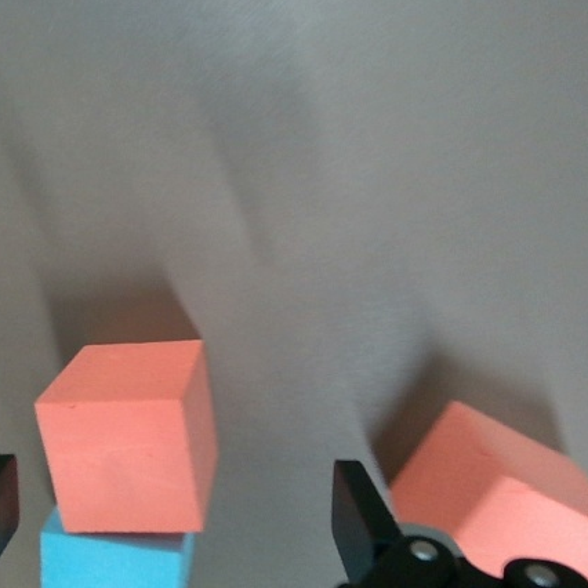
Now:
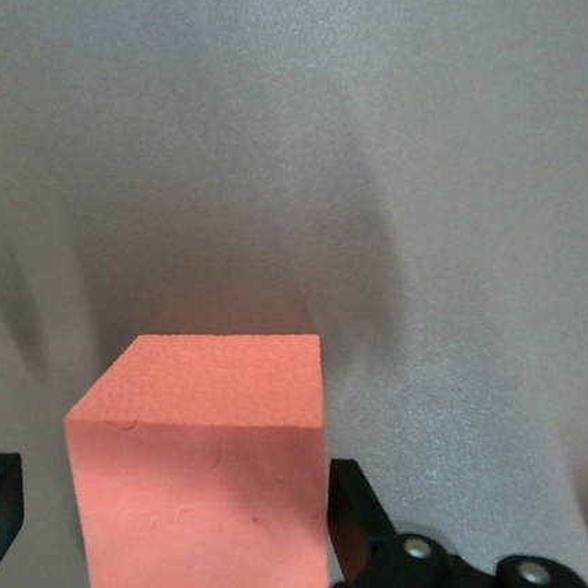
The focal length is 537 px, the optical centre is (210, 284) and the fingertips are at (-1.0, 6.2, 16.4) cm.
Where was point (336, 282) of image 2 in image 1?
[213, 304]
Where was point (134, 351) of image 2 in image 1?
[80, 357]
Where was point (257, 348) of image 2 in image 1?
[159, 351]
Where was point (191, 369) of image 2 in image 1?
[114, 369]
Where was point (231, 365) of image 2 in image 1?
[139, 365]
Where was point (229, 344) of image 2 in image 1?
[142, 349]
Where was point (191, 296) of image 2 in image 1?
[118, 318]
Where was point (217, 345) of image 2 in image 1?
[134, 350]
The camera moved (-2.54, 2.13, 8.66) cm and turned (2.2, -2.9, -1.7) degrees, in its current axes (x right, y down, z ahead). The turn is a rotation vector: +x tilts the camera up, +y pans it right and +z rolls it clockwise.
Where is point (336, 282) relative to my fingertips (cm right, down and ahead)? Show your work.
Same point in image 1: (213, 304)
Lens distortion: small
Corrected for the turn = (213, 304) rotated by (-2.2, 2.9, 1.7) degrees = (239, 325)
Parallax in x = 239 - 336 = -97 px
Pixels from centre = 239 - 210 = 29 px
Depth = (focal length × move right - pixels from centre × move ahead) / parallax = (537 × (-2.54) - 29 × 8.66) / (-97) = (-1363.98 - 251.14) / (-97) = -1615.12 / (-97) = 16.7 cm
Right of the camera = (x - centre x) × depth / focal length = (336 - 210) × 16.7 / 537 = 3.9 cm
Down from the camera = (y - centre y) × depth / focal length = (282 - 284) × 16.7 / 537 = -0.1 cm
Offset = (right, down, depth) - fingertips = (3.9, -0.1, 16.7) - (-1.0, 6.2, 16.4) = (4.9, -6.3, 0.3) cm
If I closed now, would that point be between the fingertips? no
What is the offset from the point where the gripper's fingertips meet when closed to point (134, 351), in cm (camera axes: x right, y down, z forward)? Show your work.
Same point in image 1: (80, 357)
Lens distortion: small
Corrected for the turn = (80, 357) rotated by (-2.2, 2.9, 1.7) degrees = (105, 374)
Parallax in x = 105 - 134 = -29 px
Pixels from centre = 105 - 210 = -105 px
Depth = (focal length × move right - pixels from centre × move ahead) / parallax = (537 × (-2.54) - (-105) × 8.66) / (-29) = (-1363.98 - (-909.3)) / (-29) = -454.68 / (-29) = 15.7 cm
Right of the camera = (x - centre x) × depth / focal length = (134 - 210) × 15.7 / 537 = -2.2 cm
Down from the camera = (y - centre y) × depth / focal length = (351 - 284) × 15.7 / 537 = 2.0 cm
Offset = (right, down, depth) - fingertips = (-2.2, 2.0, 15.7) - (-1.0, 6.2, 16.4) = (-1.2, -4.2, -0.7) cm
If I closed now, would that point be between the fingertips? no
